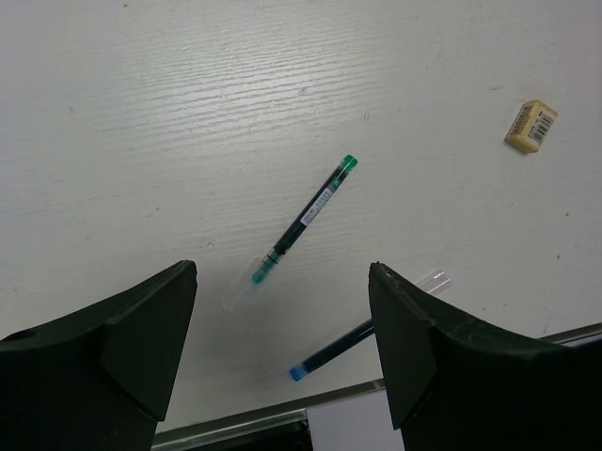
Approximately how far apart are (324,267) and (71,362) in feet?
0.703

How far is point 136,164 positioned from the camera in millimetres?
244

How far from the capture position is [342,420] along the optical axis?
290 millimetres

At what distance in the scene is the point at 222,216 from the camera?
0.843ft

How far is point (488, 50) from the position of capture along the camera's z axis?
0.881ft

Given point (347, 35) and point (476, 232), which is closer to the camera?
point (347, 35)

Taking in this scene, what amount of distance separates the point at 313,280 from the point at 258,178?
0.279 feet

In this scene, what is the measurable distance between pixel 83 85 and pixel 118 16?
49 mm

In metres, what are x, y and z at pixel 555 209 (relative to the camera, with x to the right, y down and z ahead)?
(0.211, -0.016, 0.295)

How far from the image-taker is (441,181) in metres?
0.277

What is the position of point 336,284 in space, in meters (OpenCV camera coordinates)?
(0.032, 0.041, 0.276)

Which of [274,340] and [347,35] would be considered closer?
[347,35]

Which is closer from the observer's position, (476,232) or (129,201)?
(129,201)

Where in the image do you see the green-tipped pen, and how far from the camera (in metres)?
[306,218], 0.259 metres

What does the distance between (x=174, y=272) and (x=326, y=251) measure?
0.159 metres

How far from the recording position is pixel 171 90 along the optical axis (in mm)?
241

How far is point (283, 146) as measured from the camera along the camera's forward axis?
25.6cm

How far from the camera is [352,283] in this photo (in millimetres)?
278
